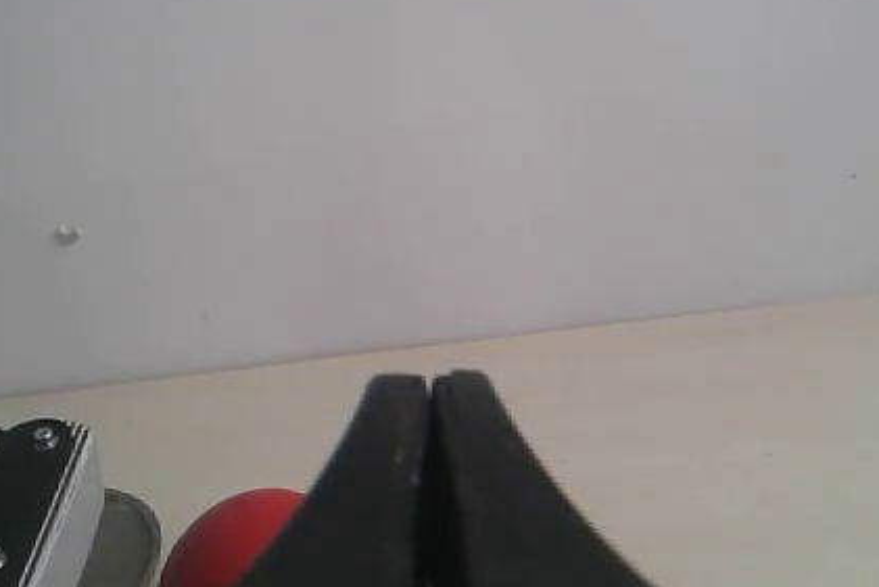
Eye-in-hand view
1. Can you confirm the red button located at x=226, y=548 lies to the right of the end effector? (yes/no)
No.
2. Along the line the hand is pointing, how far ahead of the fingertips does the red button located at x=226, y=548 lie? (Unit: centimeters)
Roughly 24.5 cm.
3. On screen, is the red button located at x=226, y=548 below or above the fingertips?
Below.
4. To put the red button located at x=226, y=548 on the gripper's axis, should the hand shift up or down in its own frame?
Down.
